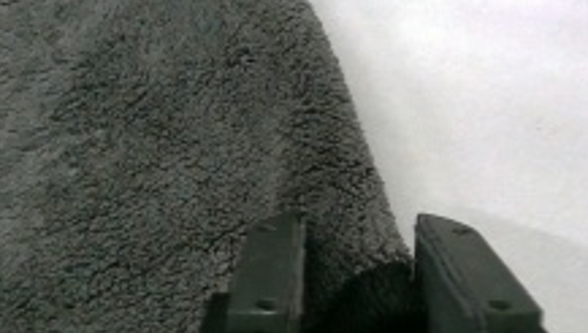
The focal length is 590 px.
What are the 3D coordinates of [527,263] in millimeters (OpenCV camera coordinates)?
(45, 19, 110)

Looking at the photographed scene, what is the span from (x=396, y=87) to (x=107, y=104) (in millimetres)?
69

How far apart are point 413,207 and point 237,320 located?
6.3cm

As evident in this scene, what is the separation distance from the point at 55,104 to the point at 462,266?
0.370ft

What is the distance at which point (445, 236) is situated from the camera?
89mm

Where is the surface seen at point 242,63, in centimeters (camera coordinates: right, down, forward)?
(-1.1, -2.3, 13.5)

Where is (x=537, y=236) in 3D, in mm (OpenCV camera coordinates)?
(47, 14, 112)

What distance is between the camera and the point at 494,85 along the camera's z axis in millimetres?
134

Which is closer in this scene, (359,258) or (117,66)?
(359,258)

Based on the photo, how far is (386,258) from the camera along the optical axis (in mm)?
90

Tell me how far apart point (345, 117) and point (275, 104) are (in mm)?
18

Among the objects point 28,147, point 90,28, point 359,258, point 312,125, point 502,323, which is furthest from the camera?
point 90,28

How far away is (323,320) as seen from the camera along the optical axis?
88 mm

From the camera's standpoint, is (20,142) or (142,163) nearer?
(142,163)

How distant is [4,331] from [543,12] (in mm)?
135

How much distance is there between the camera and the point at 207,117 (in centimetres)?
12.8

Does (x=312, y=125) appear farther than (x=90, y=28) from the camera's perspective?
No

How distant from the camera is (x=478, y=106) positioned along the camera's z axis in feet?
0.434

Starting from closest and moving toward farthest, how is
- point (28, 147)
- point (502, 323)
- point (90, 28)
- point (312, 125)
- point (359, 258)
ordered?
point (502, 323) < point (359, 258) < point (312, 125) < point (28, 147) < point (90, 28)

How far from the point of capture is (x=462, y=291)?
7.6 cm

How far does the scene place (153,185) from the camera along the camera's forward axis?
11.8cm

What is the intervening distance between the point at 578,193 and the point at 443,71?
4.3 cm

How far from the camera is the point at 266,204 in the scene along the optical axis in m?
0.105
